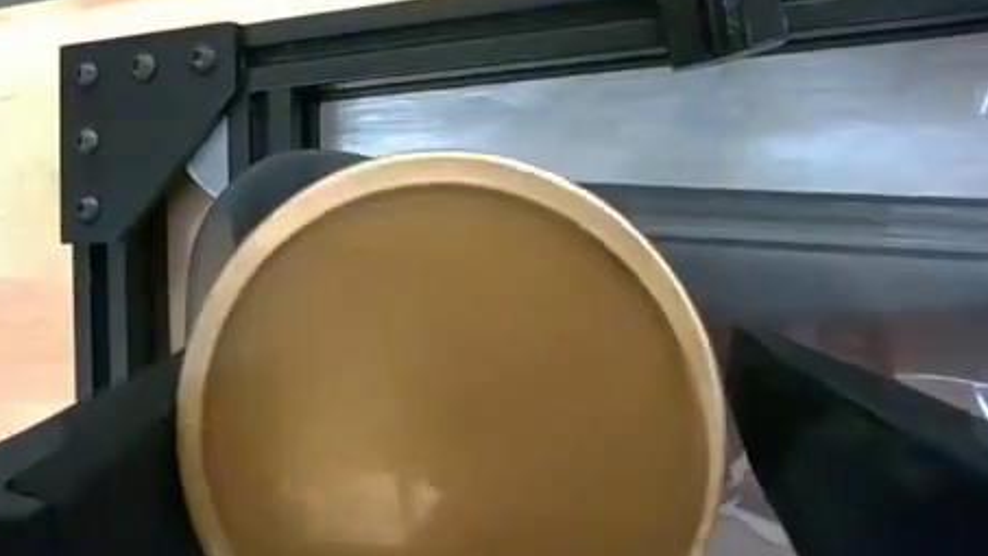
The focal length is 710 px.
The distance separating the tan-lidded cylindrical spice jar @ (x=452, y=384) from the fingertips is 2.7 cm.
